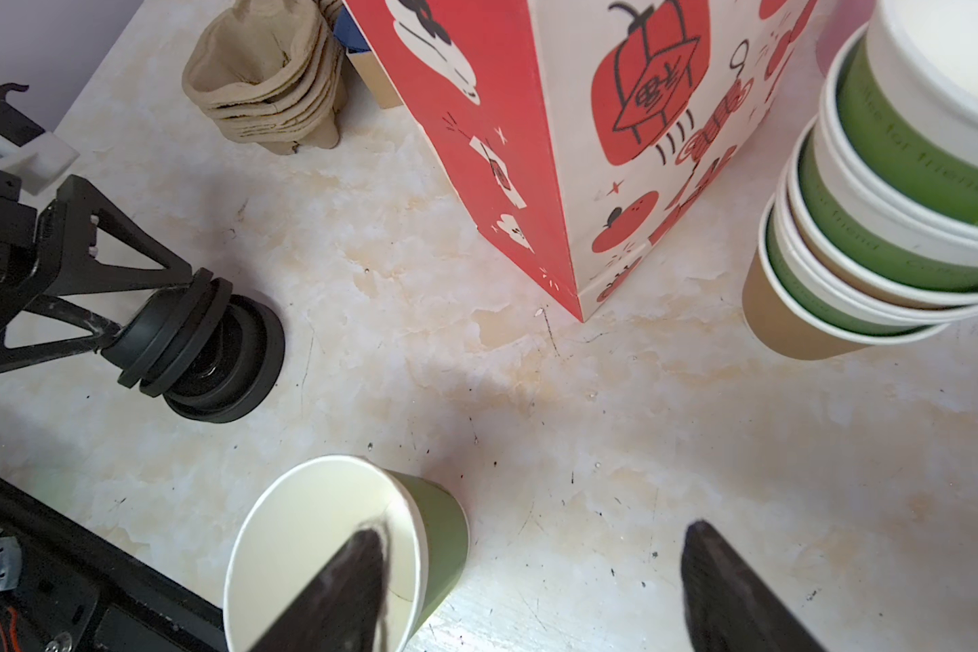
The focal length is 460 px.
the cup @ (333, 497) ahead of fingertips along the gripper's axis: 84 millimetres.
the cup @ (333, 497) L-R distance from jaws: Left 87 millimetres.
